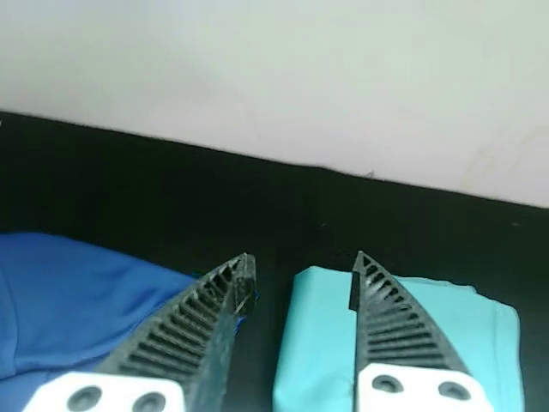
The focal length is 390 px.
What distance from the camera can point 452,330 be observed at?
0.286 metres

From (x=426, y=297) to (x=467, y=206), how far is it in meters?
0.120

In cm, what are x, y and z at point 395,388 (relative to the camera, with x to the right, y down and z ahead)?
(2.5, 3.7, 7.7)

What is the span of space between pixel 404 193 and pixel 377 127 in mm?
72

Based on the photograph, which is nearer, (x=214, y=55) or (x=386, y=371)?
(x=386, y=371)

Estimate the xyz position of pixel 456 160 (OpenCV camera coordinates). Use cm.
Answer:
(17.0, -3.6, 35.7)

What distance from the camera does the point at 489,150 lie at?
1.125 feet

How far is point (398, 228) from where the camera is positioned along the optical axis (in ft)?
1.134

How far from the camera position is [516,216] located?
0.369 m

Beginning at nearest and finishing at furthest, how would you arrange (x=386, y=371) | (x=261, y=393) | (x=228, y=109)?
(x=386, y=371), (x=261, y=393), (x=228, y=109)

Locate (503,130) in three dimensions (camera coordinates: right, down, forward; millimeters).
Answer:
(191, -57, 320)

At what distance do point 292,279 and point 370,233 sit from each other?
8.3 centimetres

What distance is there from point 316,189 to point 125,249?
6.68 inches

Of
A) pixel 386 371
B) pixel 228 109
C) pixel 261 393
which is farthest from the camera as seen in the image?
pixel 228 109

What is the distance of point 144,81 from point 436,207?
0.276 meters

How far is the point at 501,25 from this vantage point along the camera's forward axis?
23.1 centimetres

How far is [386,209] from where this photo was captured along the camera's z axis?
1.161ft

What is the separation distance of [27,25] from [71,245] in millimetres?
158

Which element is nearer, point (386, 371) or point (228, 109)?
point (386, 371)

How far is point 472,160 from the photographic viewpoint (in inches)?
13.99

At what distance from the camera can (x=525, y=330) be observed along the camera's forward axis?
0.315 m

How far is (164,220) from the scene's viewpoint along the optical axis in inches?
12.50

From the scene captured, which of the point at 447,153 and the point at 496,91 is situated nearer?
the point at 496,91
